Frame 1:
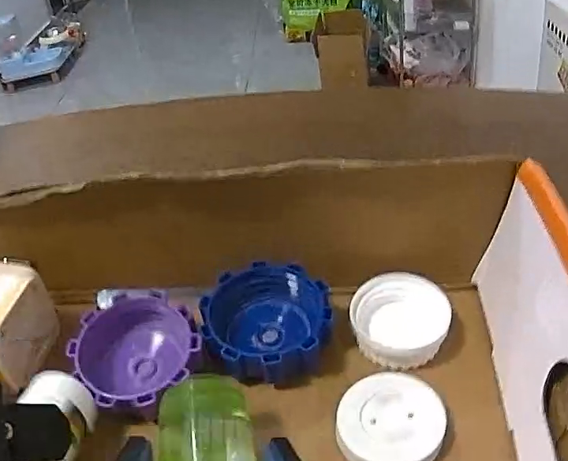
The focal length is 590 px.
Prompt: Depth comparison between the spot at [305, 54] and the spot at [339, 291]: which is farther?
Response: the spot at [305, 54]

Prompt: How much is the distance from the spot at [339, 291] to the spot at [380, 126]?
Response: 6.6 inches

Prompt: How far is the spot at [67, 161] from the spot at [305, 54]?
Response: 86.9 inches

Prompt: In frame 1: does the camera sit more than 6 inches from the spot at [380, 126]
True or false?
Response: true

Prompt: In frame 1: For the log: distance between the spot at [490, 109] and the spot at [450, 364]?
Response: 9.4 inches

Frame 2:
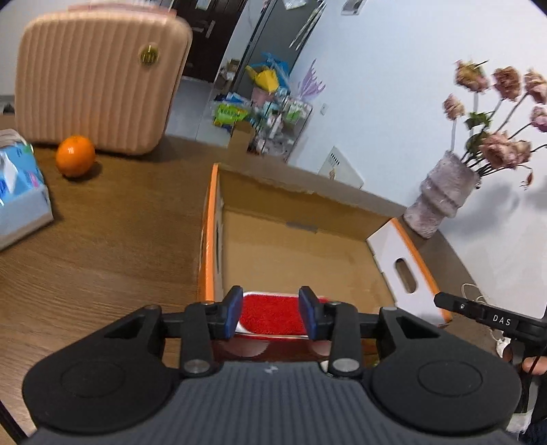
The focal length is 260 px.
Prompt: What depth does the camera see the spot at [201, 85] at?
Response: 141.6 inches

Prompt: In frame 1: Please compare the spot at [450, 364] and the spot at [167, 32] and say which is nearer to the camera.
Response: the spot at [450, 364]

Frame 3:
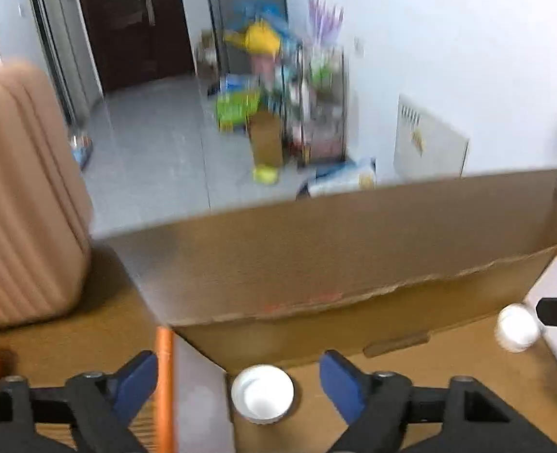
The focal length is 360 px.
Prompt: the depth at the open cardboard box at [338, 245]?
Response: 14.3 inches

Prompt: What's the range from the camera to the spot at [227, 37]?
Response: 90.7 inches

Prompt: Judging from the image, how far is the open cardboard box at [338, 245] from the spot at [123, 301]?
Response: 8.6 inches

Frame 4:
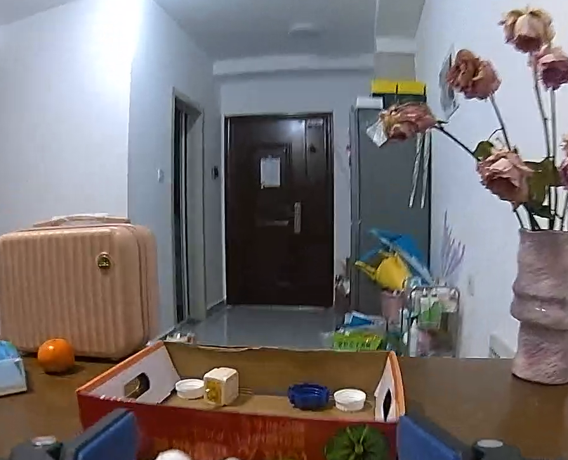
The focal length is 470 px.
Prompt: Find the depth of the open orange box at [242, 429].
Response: 15.7 inches

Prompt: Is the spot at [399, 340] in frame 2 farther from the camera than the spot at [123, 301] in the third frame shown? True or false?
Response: false

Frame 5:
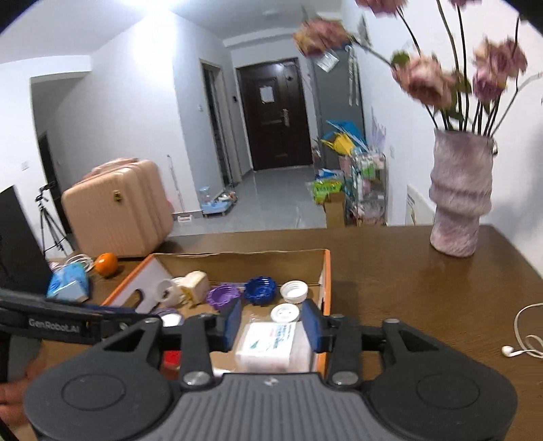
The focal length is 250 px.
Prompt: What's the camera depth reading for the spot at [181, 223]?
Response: 115.8 inches

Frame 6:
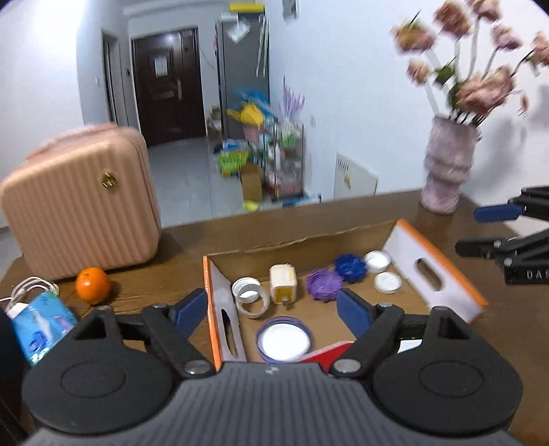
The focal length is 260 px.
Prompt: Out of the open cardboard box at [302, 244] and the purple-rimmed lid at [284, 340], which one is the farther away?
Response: the open cardboard box

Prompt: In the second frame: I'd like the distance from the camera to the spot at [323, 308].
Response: 4.3 inches

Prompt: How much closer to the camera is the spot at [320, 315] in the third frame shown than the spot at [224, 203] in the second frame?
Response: 5.3 inches

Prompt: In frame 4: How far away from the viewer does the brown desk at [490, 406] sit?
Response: 21.9 inches

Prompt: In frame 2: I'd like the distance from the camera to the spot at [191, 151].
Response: 18.3 inches

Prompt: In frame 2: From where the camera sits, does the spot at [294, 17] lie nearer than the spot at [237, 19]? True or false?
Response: true

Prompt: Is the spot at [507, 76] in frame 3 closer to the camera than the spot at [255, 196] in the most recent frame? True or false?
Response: true

